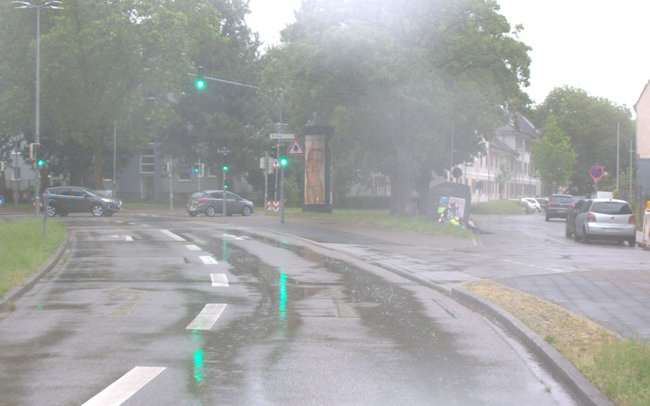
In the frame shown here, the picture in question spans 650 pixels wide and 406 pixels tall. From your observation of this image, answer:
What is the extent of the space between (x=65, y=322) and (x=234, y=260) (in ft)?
39.3

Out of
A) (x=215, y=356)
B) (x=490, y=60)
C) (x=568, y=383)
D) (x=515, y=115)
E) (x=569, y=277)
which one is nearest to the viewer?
(x=568, y=383)

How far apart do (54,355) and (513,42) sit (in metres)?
43.0

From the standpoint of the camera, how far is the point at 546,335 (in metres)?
13.1

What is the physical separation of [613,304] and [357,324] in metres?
4.42

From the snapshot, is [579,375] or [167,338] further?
[167,338]

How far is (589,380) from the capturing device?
9.99 meters

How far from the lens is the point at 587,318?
1480 cm

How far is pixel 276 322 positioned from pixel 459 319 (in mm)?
40387

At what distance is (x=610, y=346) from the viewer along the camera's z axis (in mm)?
11997

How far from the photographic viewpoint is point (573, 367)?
10.6 m

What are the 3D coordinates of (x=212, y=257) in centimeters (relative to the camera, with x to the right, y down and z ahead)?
(-233, 111, 2721)

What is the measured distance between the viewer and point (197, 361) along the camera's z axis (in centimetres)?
1118

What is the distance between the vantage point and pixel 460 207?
160ft

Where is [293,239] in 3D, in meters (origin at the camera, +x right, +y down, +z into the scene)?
(-1.30, 1.51, 54.94)

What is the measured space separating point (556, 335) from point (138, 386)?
494cm

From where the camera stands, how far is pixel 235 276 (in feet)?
69.7

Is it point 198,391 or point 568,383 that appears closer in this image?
point 198,391

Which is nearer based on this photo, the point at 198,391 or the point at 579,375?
the point at 198,391

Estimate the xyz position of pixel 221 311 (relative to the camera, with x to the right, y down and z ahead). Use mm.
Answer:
(-1218, 1265, 15454)

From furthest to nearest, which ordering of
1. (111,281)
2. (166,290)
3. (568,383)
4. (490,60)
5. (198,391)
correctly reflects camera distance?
1. (490,60)
2. (111,281)
3. (166,290)
4. (568,383)
5. (198,391)

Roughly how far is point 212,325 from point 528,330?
3320mm

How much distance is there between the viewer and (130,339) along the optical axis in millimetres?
12748
